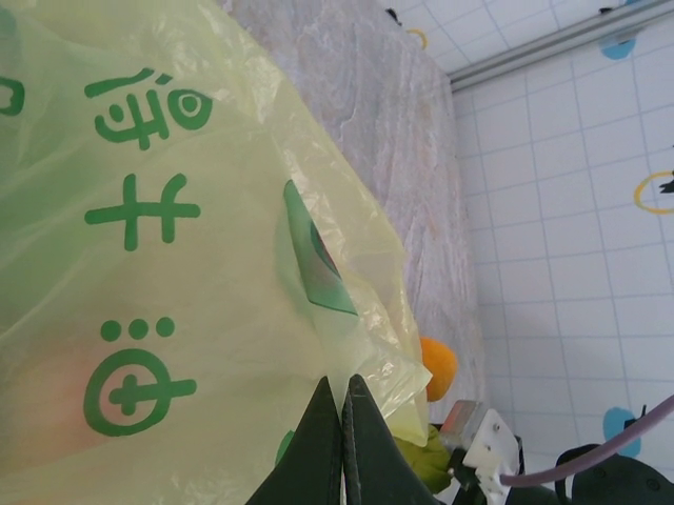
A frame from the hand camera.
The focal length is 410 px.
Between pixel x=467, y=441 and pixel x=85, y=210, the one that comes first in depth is pixel x=85, y=210.
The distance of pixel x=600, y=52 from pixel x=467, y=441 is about 708 mm.
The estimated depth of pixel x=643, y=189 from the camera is 649 mm.
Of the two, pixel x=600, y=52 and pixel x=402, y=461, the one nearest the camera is pixel x=402, y=461.
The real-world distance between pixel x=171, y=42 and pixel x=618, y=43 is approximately 752 mm.
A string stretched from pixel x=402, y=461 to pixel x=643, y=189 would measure 771 mm.
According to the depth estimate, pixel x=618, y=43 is 671 mm from the camera.
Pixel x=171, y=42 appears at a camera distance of 220 mm.
